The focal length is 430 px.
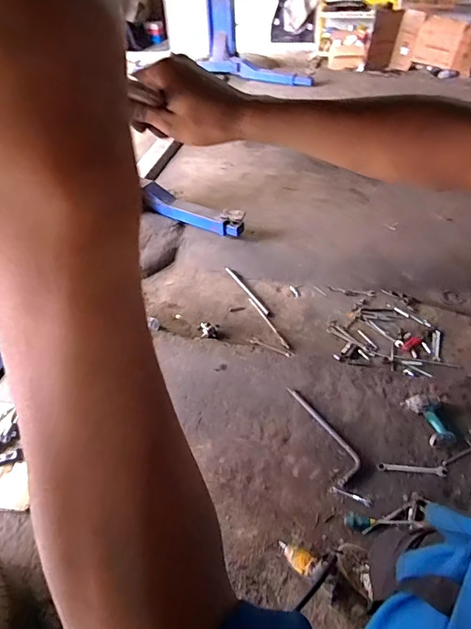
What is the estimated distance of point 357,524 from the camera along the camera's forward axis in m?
1.396

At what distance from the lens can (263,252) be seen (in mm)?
2672

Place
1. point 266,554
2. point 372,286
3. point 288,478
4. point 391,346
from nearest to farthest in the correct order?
1. point 266,554
2. point 288,478
3. point 391,346
4. point 372,286

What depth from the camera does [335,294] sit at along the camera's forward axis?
7.883 ft

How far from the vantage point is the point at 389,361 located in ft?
6.599

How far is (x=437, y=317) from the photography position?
7.148 ft

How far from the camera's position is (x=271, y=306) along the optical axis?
2382 mm

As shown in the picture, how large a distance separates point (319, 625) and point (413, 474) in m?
0.583

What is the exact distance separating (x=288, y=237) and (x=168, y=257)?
0.762m

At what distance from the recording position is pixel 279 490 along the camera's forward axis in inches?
59.66

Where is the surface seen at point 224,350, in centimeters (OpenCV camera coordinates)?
(-5.5, 17.6, 207.5)

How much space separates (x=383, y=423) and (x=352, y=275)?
0.976 metres

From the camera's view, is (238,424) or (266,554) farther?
(238,424)

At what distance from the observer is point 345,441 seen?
1.624 m

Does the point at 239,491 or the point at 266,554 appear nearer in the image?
the point at 266,554

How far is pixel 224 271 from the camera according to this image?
2.625 metres

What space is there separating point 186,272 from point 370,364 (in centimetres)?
123.2

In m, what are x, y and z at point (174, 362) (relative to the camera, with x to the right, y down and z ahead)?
(-0.279, 0.221, 1.971)

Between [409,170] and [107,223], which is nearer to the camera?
[107,223]

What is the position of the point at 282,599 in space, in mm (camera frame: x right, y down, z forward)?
(141, 849, 1278)

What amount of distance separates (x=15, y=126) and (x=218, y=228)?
2.744 m

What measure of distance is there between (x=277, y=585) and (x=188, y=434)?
611 mm

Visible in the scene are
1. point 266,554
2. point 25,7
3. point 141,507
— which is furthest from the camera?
point 266,554
